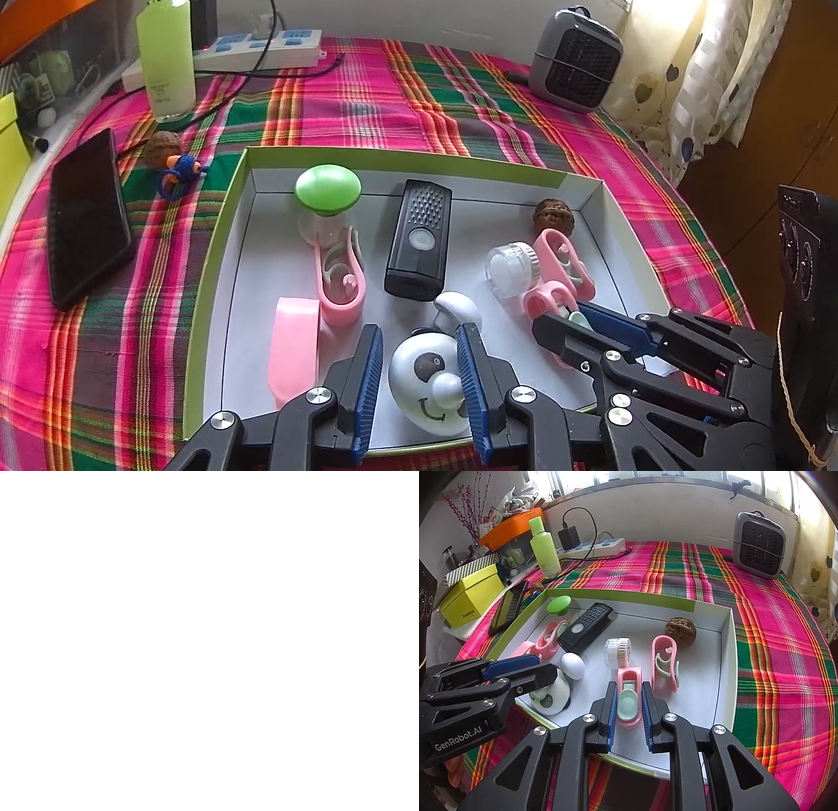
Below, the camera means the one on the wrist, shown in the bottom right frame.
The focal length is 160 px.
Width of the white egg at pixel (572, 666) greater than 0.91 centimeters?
yes
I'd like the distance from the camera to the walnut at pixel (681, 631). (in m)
Maybe 0.139 meters.
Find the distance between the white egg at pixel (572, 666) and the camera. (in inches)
5.3 inches.
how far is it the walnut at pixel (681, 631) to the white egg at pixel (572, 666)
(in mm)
Just about 100 millimeters.
